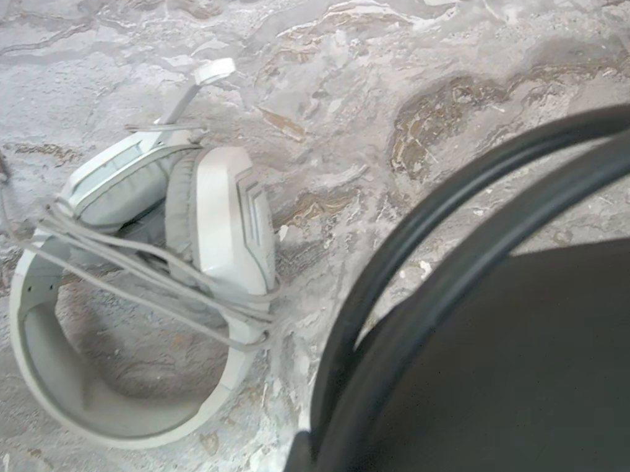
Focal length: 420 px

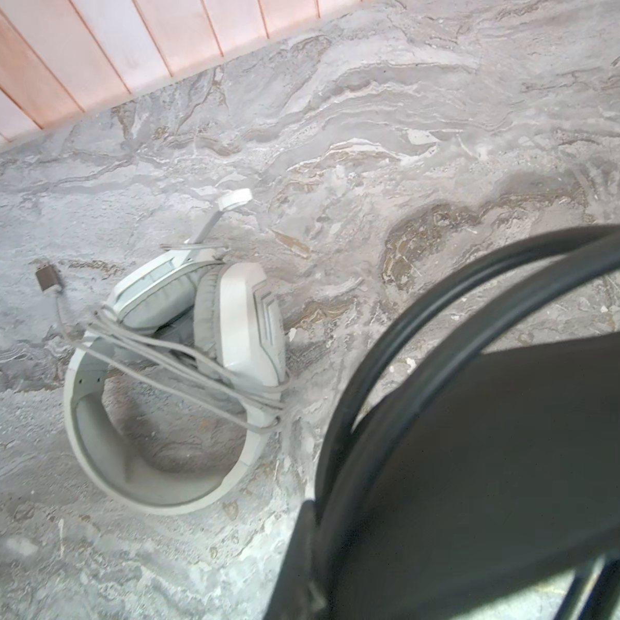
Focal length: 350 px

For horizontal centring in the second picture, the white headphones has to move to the right.
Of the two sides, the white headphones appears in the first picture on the left.
